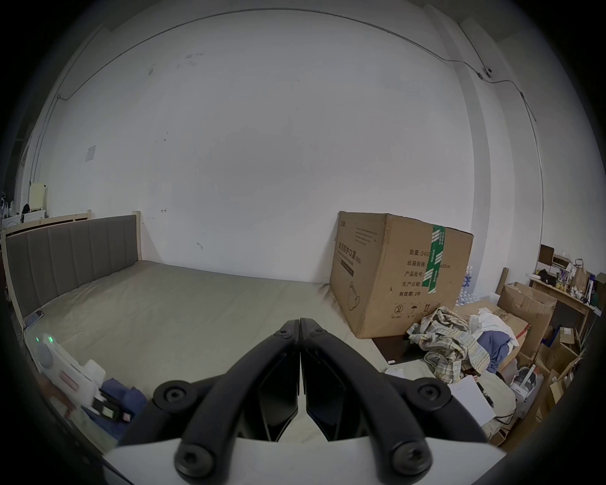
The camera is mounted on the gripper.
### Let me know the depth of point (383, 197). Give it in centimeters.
The z-distance from the camera to point (383, 197) is 114.9 centimeters.

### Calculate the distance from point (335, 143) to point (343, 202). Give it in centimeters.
The segment joining point (335, 143) and point (343, 202) has a length of 41.0 centimeters.

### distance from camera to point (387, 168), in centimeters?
The depth of point (387, 168) is 111.1 centimeters.

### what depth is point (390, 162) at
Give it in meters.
The distance from the camera to point (390, 162) is 1.103 meters.

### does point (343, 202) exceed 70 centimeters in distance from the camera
yes

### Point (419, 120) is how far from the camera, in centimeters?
Point (419, 120) sits 104.1 centimeters from the camera.

